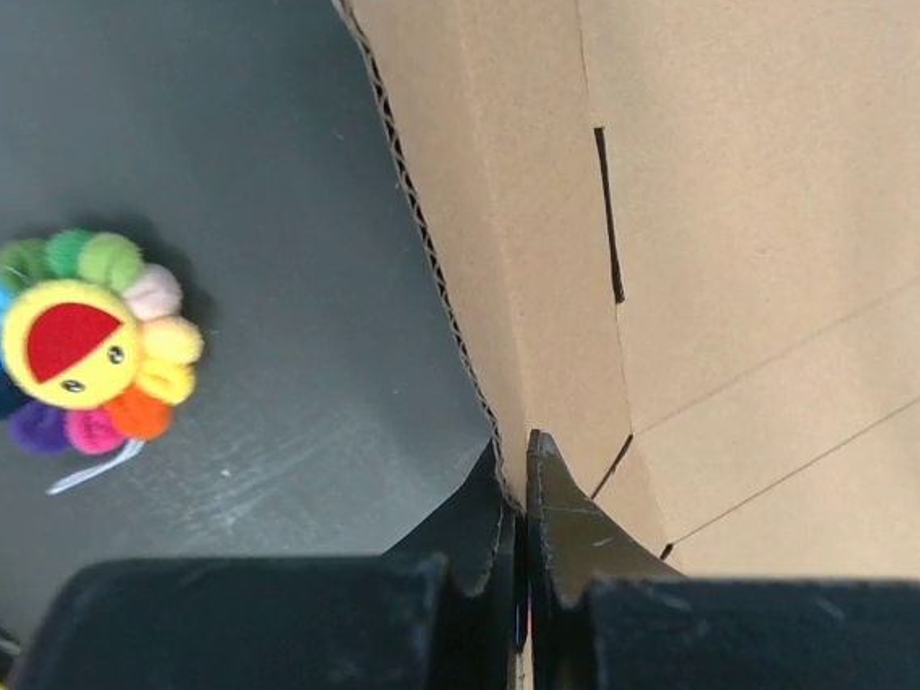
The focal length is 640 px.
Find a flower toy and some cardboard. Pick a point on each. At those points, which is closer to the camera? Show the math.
Flower toy: at (99, 352), depth ≈ 19.2 cm
Cardboard: at (779, 358), depth ≈ 27.1 cm
Depths: 19.2 < 27.1
Answer: flower toy
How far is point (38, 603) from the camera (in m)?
0.22
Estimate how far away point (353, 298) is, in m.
0.23
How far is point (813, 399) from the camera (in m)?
0.28
